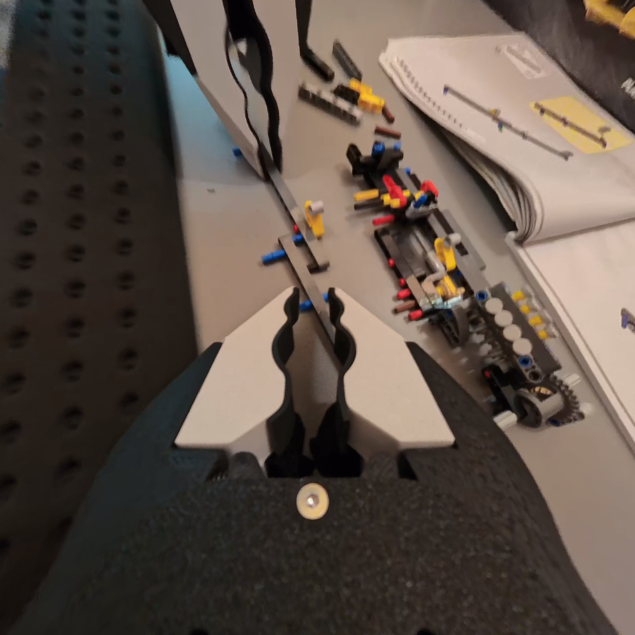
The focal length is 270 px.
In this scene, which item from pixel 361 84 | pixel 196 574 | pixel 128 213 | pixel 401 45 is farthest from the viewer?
pixel 401 45

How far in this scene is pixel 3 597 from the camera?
0.10 meters

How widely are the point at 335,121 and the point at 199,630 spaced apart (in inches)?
11.54

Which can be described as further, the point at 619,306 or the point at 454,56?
the point at 454,56

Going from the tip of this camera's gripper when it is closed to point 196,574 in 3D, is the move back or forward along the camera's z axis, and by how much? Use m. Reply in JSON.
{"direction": "back", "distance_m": 0.111}

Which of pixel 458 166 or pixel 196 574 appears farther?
pixel 458 166

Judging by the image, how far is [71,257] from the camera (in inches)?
5.66

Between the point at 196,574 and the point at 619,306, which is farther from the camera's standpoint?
the point at 619,306

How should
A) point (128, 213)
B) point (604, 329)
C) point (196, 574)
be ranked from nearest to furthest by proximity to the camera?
point (196, 574)
point (128, 213)
point (604, 329)

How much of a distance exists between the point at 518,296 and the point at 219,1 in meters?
0.22

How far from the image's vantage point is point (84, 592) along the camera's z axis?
0.130 feet

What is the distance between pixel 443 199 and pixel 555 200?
74mm

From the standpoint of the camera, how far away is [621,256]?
0.21 metres

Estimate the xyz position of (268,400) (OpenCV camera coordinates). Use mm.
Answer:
(-14, 23, 74)

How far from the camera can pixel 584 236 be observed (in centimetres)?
21.3

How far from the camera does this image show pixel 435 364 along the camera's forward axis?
8.6 cm

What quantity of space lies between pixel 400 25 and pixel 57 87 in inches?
13.32

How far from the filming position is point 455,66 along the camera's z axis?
0.918 feet

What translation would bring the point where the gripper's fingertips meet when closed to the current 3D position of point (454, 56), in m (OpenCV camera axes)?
(0.148, -0.266, 0.134)

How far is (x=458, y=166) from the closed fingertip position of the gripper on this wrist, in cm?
18.8

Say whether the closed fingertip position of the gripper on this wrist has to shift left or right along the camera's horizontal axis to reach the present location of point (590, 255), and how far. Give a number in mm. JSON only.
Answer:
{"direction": "right", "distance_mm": 213}

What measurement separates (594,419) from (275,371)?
0.688ft

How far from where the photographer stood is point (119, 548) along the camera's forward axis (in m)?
0.04

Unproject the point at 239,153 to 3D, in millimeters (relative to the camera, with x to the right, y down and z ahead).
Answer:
(-60, -126, 205)

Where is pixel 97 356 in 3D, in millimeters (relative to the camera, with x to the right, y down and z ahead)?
(-106, 19, 129)

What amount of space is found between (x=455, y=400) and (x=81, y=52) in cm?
32.5

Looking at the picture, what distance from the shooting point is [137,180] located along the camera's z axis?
0.544ft
